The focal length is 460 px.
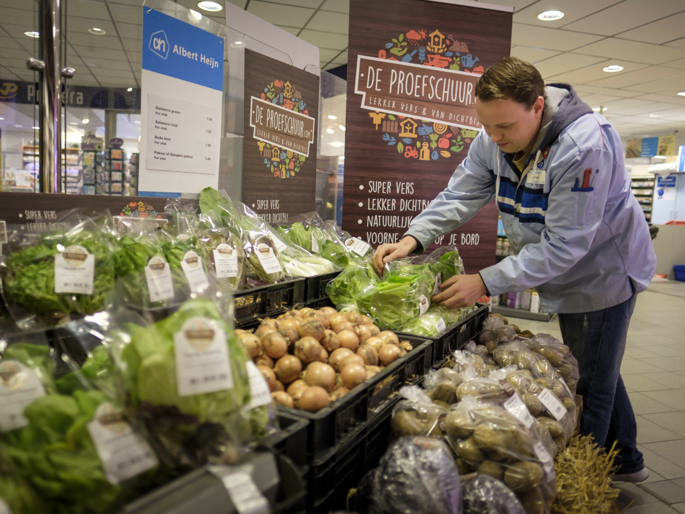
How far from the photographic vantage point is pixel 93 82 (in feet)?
19.8

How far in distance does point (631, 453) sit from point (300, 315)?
5.80 feet

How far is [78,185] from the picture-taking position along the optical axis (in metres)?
9.10

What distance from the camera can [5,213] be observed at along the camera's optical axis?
148cm

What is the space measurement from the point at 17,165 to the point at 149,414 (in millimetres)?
16128

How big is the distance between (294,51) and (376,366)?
2.93 metres

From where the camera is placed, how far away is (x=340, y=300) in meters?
1.88

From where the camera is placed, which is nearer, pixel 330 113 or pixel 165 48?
pixel 165 48

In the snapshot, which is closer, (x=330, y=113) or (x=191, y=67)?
(x=191, y=67)

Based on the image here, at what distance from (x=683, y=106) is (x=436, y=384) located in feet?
38.9

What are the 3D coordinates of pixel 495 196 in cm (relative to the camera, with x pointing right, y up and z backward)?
(72, 28, -217)

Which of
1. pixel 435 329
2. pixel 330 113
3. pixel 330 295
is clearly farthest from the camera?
pixel 330 113

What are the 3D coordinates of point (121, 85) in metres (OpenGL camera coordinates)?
(-1.47, 1.14, -3.04)

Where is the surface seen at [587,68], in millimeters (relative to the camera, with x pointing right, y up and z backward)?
(3994, 3076, -7579)

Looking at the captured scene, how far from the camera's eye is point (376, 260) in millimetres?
2098

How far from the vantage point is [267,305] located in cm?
165

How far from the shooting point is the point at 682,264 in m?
10.8

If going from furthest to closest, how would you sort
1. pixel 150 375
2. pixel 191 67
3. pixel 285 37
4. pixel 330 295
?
pixel 285 37 > pixel 191 67 > pixel 330 295 > pixel 150 375

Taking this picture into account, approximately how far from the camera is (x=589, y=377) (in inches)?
78.4

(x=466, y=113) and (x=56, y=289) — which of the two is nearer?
(x=56, y=289)

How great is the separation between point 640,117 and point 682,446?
36.2 ft

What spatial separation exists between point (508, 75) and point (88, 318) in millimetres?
1526

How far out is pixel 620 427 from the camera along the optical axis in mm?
2122
